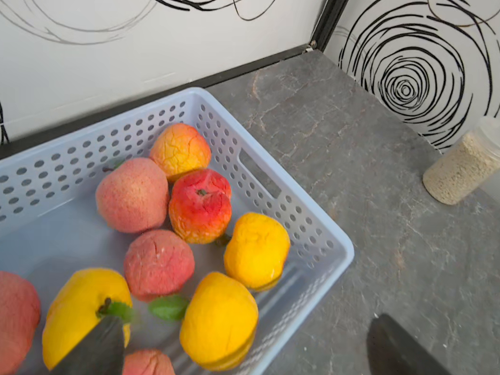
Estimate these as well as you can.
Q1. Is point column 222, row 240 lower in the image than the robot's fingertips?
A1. no

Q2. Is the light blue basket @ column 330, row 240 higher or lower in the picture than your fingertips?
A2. higher

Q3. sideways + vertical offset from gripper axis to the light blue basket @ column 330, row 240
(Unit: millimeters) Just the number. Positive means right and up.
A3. (+86, -136)

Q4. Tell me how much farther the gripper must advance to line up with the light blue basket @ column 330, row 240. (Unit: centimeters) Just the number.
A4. 18.6

